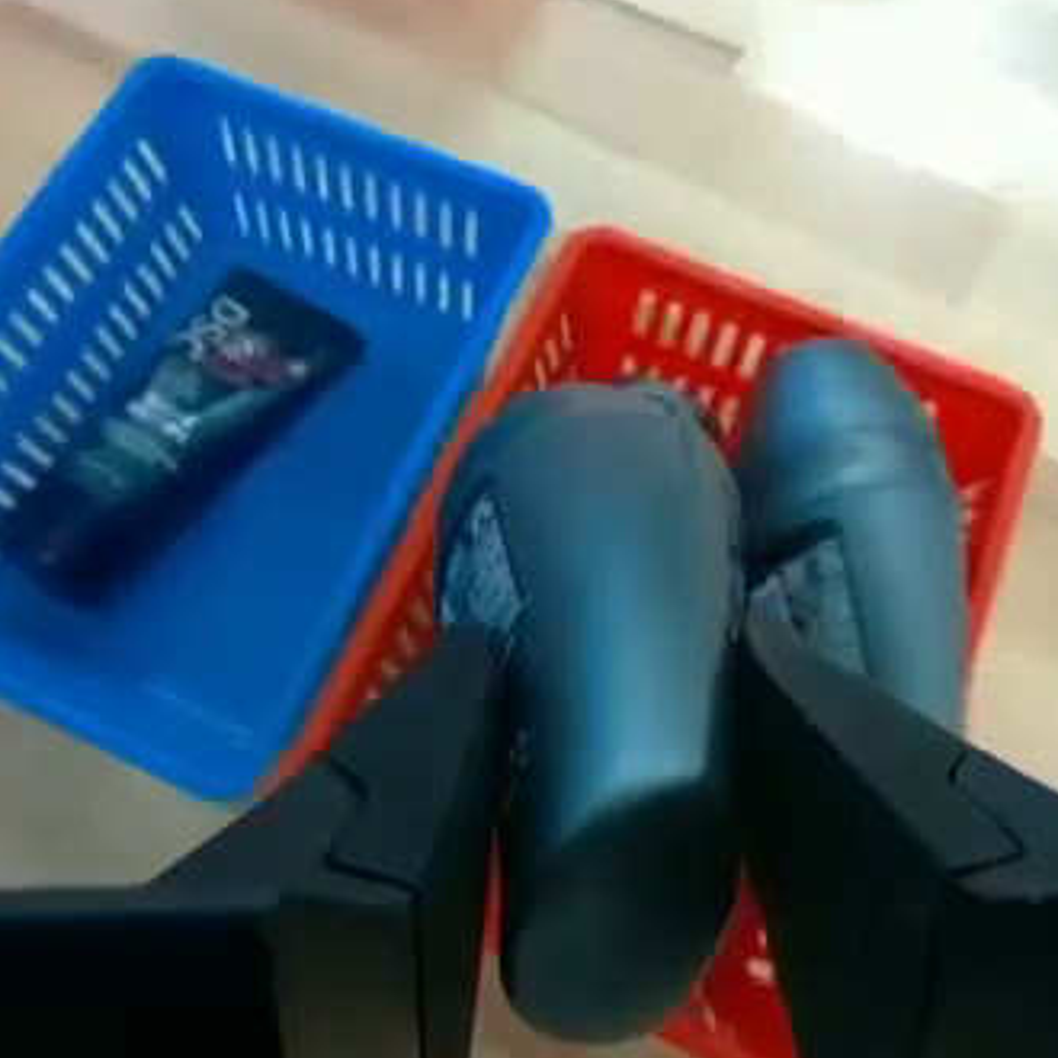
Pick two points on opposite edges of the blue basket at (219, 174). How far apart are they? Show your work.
Actual size ≈ 15.0 cm
Edges: (6, 696), (309, 106)
Apparent size = √((309 - 6)² + (696 - 106)²) = 663 px
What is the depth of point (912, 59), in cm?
32.7
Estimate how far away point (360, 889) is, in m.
0.06
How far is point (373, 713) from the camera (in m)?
0.08
